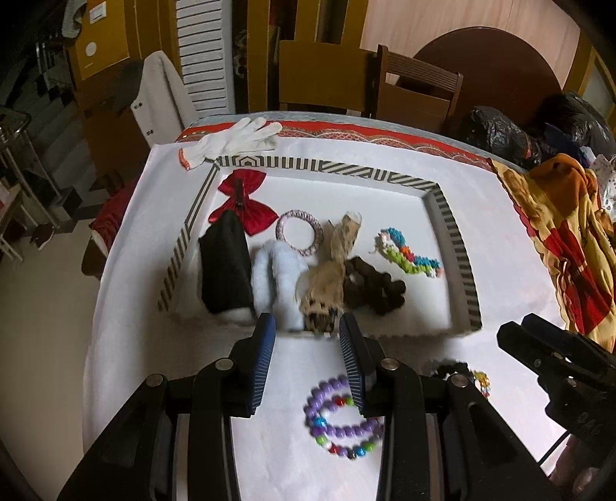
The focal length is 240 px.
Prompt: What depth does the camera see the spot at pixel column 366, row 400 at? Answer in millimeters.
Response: approximately 66 millimeters

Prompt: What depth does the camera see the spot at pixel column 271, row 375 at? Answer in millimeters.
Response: approximately 197 millimeters

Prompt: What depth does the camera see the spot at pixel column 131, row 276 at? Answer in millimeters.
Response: approximately 229 millimeters

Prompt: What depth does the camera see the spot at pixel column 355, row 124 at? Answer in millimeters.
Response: approximately 451 millimeters

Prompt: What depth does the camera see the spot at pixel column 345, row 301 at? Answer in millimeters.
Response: approximately 225 millimeters

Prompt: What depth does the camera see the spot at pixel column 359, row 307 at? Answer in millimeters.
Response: approximately 234 millimeters

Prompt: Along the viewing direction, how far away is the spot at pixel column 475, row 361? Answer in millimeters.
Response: approximately 212 millimeters

